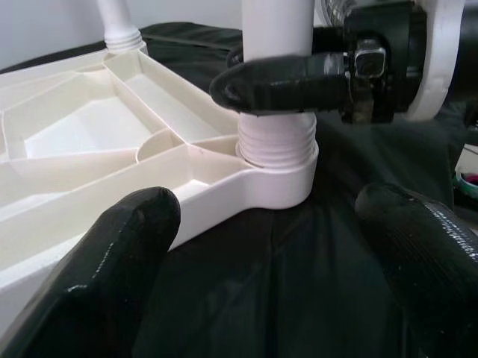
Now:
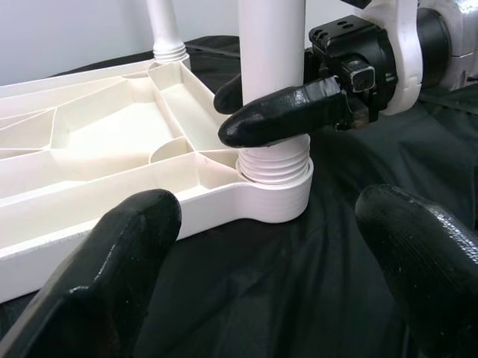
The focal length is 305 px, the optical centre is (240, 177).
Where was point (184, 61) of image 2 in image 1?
[141, 49]
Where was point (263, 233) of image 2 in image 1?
[272, 220]
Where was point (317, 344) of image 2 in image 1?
[358, 327]
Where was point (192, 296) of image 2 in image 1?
[213, 300]
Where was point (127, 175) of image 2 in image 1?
[114, 178]
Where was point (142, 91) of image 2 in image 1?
[101, 85]
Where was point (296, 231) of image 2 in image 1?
[306, 214]
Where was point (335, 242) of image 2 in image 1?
[348, 219]
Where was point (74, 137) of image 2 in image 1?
[31, 144]
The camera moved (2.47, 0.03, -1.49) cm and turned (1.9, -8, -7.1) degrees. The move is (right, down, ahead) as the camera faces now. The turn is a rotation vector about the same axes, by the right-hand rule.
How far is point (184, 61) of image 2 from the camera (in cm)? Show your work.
In image 1: (141, 49)
Lens distortion: small
With the camera's turn undone = (141, 49) rotated by (-1.9, 8, 7.1) degrees = (202, 56)
Parallax in x = 202 - 184 = 18 px
Pixels from centre = 202 - 240 = -38 px
Depth = (focal length * move right - pixels from centre * move ahead) / parallax = (305 * 2.47 - (-38) * (-1.49)) / 18 = (753.35 - 56.62) / 18 = 696.73 / 18 = 38.7 cm
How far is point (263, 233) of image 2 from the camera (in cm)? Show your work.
In image 1: (272, 220)
Lens distortion: small
With the camera's turn undone = (272, 220) rotated by (-1.9, 8, 7.1) degrees = (310, 238)
Parallax in x = 310 - 263 = 47 px
Pixels from centre = 310 - 240 = 70 px
Depth = (focal length * move right - pixels from centre * move ahead) / parallax = (305 * 2.47 - 70 * (-1.49)) / 47 = (753.35 - (-104.3)) / 47 = 857.65 / 47 = 18.2 cm
